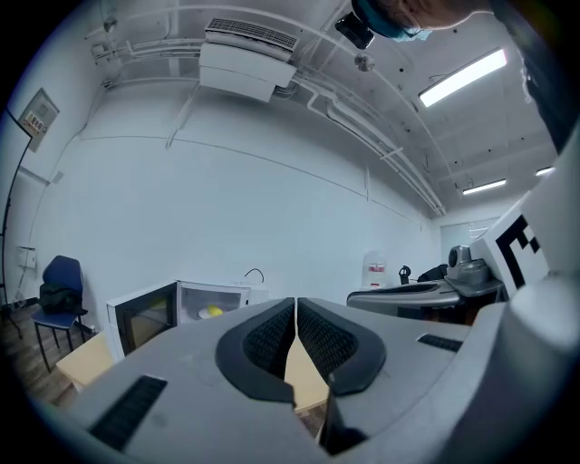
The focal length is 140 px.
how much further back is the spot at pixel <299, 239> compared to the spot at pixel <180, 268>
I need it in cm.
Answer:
~43.4cm
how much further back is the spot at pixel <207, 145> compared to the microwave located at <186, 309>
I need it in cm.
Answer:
~49.8cm
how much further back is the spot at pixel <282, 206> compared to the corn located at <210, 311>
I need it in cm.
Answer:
~67.2cm
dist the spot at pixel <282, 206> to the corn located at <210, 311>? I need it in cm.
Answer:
~97.5cm
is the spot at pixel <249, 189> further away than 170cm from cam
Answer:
no
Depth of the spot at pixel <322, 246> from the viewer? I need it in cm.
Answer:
~136.4cm
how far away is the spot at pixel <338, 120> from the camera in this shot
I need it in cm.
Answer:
~121.1cm
